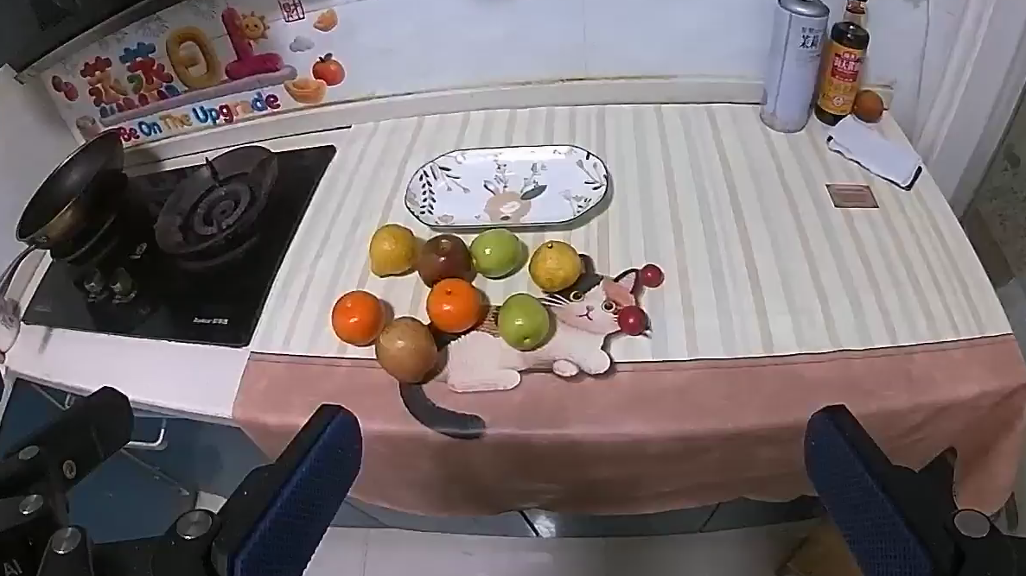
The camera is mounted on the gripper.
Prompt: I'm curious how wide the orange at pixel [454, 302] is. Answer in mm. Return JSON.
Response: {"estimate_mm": 64}

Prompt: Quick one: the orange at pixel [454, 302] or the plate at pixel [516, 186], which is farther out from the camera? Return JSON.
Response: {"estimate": "plate"}

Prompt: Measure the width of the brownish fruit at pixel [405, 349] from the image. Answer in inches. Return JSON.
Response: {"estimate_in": 2.5}

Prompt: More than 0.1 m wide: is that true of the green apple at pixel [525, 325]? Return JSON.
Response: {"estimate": false}

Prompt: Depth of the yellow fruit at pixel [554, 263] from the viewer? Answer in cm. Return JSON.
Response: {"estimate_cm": 59.3}

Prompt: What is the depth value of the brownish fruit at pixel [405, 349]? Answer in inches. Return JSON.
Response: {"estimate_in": 20.5}

